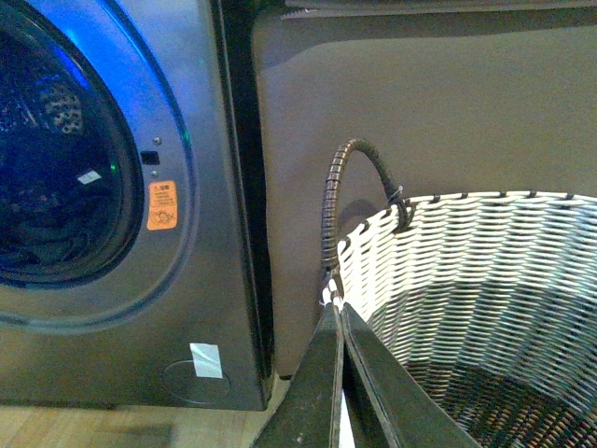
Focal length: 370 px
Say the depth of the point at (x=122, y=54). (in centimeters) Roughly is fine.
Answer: 34 centimeters
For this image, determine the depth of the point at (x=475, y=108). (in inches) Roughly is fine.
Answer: 14 inches
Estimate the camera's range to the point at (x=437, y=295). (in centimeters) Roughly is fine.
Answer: 46 centimeters
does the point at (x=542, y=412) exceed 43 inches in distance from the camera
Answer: no
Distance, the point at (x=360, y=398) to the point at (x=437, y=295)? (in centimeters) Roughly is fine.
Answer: 42 centimeters
